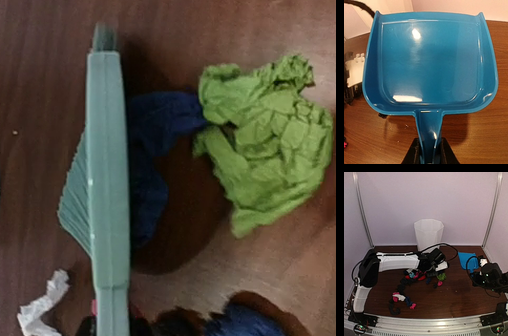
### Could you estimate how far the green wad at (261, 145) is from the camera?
13.8 cm from the camera.

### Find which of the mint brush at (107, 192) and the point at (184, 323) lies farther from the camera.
The point at (184, 323).

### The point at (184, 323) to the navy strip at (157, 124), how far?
The distance is about 10.0 cm.

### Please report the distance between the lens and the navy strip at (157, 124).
Around 15.4 cm.

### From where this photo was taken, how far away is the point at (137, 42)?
Somewhere near 16.6 cm.

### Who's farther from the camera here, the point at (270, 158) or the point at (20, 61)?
The point at (20, 61).

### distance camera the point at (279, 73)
It's about 13.5 cm away.

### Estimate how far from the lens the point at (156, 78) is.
Somewhere near 16.4 cm.

